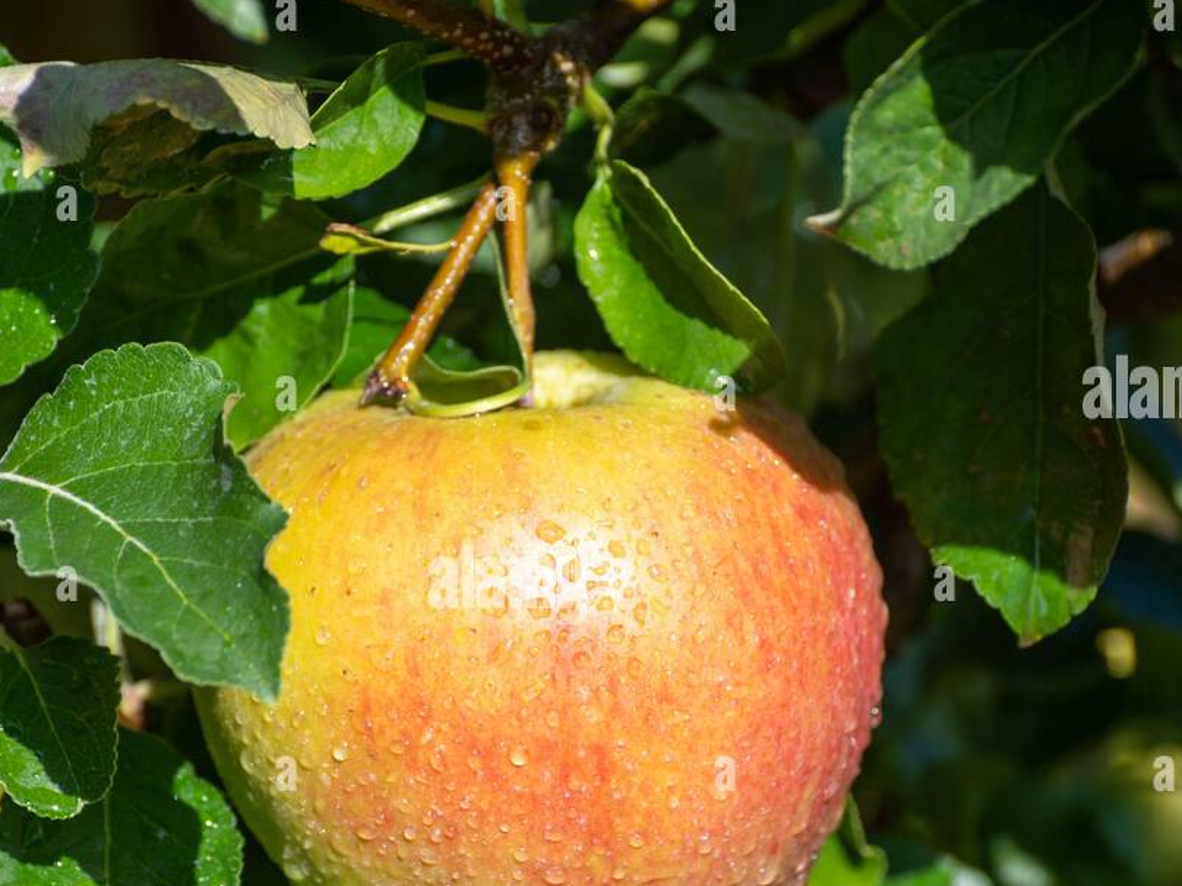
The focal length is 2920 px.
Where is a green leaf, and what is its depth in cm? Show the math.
Location: (1008, 417)
Endpoints: (996, 215), (1023, 641)
Size in pixels = √((1023 - 996)² + (641 - 215)²) = 427 px
Real size ≈ 5.4 cm
Distance = focal length · real size / size in pixels = 2920 · 5.4 / 427 = 36.9 cm
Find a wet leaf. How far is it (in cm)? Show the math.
Location: (148, 512)
Endpoints: (62, 382), (274, 693)
Size in pixels = √((274 - 62)² + (693 - 382)²) = 376 px
Real size ≈ 4.1 cm
Distance = focal length · real size / size in pixels = 2920 · 4.1 / 376 = 31.8 cm
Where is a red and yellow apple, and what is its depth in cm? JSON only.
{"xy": [558, 684], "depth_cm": 33.5}
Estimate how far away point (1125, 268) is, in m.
0.471
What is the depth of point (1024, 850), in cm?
51.6
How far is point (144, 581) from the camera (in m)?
0.313
